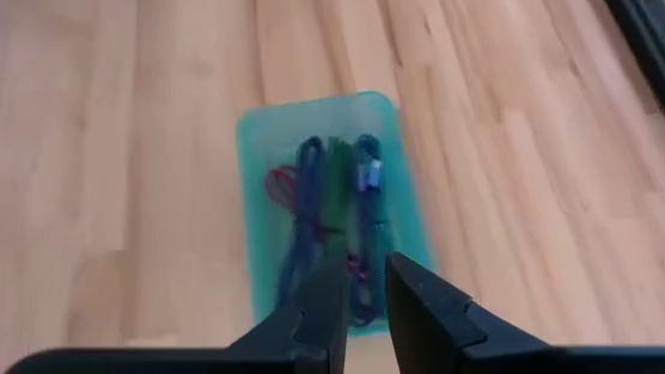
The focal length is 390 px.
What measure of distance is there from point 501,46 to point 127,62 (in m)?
0.42

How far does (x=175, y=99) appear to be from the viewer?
418mm

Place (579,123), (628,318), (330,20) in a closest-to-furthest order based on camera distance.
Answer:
(628,318), (579,123), (330,20)

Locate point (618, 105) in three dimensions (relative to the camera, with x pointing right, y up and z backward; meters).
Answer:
(0.296, 0.084, -0.399)

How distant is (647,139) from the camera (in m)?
0.38

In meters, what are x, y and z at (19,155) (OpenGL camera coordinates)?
(-0.322, 0.032, -0.397)

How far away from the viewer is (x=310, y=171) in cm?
35.2

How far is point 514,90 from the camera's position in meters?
0.41

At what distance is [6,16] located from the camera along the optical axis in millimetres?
476

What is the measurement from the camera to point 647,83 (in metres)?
0.41

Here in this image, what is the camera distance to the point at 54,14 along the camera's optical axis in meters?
0.47

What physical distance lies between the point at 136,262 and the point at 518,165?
370mm

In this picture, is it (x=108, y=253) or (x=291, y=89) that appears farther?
(x=291, y=89)

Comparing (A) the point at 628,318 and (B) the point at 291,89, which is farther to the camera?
(B) the point at 291,89

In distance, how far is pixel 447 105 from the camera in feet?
1.33

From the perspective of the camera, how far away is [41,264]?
35.0 centimetres

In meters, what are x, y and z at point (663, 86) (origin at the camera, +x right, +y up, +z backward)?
(0.338, 0.103, -0.394)

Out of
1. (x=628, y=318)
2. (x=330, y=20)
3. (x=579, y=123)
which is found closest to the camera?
(x=628, y=318)

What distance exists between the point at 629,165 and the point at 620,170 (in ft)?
0.04

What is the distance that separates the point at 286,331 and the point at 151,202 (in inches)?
13.86

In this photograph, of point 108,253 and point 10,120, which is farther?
point 10,120

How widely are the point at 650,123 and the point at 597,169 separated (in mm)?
82

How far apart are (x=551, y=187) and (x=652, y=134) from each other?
125mm
